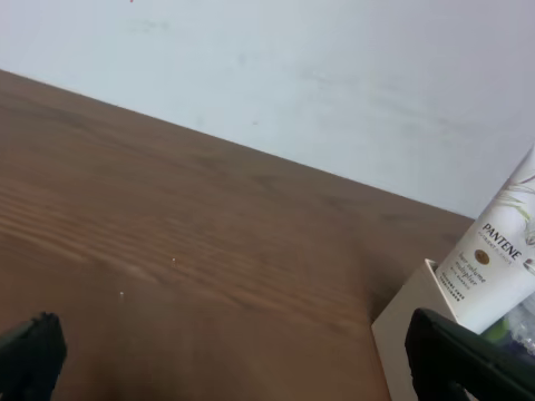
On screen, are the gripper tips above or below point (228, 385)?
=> above
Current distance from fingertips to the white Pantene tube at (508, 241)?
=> roughly 0.246 meters
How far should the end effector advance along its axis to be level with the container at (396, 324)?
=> roughly 0.165 meters
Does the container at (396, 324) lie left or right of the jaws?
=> right
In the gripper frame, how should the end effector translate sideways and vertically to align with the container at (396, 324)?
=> 0.148 meters to the right, then 0.163 meters down
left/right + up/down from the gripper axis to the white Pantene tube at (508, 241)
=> 0.194 meters to the right, then 0.060 meters down
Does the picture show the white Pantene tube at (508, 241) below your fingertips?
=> no
